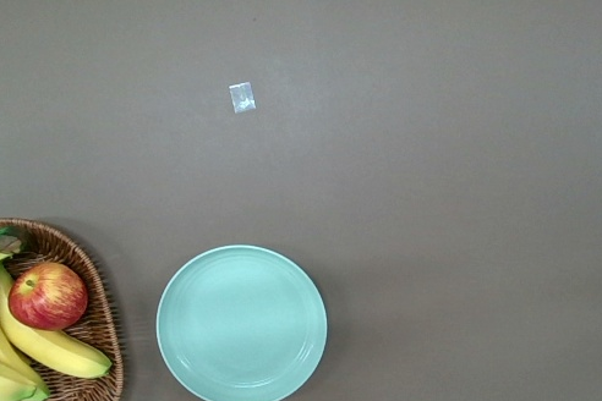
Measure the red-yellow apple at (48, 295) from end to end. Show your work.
Physical size ≈ 7.3 cm
Edges: (48, 262), (48, 329)
Size in the image = 329 - 262 = 67 px
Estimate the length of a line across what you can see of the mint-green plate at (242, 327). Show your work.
Physical size ≈ 19.7 cm
Edges: (157, 327), (326, 327)
Size in the image = 326 - 157 = 169 px
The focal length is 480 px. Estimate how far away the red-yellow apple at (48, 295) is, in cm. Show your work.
Depth = focal length · physical size / size in the image = 480 · 7.3 / 67 = 52.3 cm
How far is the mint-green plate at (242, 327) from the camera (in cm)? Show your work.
Depth = focal length · physical size / size in the image = 480 · 19.7 / 169 = 56.0 cm
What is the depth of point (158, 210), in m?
0.56
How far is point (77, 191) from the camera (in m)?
0.55
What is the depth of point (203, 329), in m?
0.57
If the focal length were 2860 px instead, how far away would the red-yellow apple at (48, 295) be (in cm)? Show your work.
Depth = focal length · physical size / size in the image = 2860 · 7.3 / 67 = 311.6 cm
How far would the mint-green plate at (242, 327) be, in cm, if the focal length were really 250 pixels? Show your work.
Depth = focal length · physical size / size in the image = 250 · 19.7 / 169 = 29.1 cm
